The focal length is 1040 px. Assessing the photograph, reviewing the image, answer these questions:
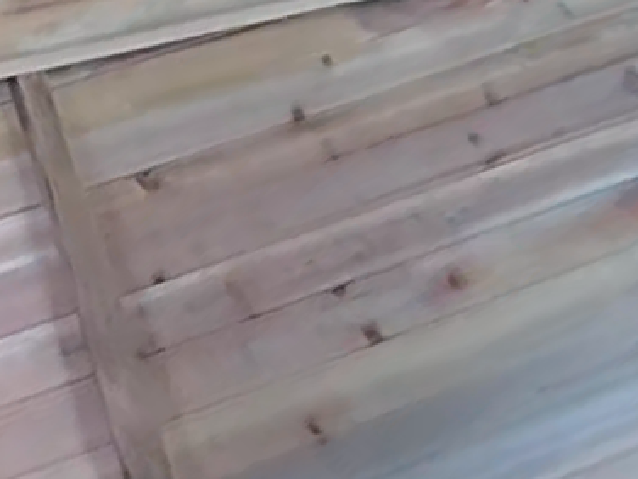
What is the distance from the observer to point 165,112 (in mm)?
677

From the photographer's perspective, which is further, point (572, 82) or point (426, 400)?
point (572, 82)

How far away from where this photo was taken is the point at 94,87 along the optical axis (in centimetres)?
67.4

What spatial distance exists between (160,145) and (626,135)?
0.293 m

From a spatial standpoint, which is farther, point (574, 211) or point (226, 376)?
point (574, 211)

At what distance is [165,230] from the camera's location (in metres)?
0.640

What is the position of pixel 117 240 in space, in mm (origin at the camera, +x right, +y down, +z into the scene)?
(-122, 1, 626)

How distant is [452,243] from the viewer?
2.109ft

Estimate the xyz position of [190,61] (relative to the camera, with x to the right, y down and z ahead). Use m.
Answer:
(-0.085, -0.119, 0.687)

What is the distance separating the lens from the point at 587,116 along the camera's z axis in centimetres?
68.3

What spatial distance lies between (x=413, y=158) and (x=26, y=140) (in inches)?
9.78

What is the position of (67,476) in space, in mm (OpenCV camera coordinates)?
(-136, 128, 556)

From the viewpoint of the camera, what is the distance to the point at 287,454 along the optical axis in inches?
22.93

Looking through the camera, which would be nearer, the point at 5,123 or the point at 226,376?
the point at 226,376

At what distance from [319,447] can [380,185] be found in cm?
17.2

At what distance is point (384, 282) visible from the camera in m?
0.631

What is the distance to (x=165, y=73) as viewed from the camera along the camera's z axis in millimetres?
683

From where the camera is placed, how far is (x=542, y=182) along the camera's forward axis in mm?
659

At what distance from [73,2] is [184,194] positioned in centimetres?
15.2

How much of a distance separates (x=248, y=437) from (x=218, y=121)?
0.215 m

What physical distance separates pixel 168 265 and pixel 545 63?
0.290m
